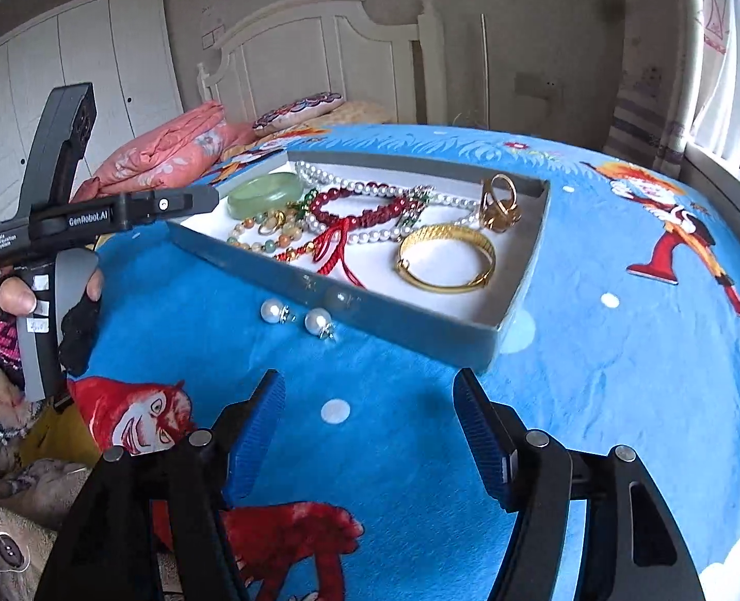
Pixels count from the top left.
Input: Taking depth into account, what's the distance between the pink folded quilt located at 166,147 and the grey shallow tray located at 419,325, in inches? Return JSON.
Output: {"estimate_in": 49}
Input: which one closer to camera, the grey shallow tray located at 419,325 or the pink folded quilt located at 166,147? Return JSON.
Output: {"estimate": "grey shallow tray"}
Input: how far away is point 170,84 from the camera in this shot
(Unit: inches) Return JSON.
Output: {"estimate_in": 63}
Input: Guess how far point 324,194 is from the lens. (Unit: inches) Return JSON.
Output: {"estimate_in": 11}
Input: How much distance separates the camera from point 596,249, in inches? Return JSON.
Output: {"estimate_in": 7}
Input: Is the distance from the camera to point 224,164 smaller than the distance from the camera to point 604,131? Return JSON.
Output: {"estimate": true}
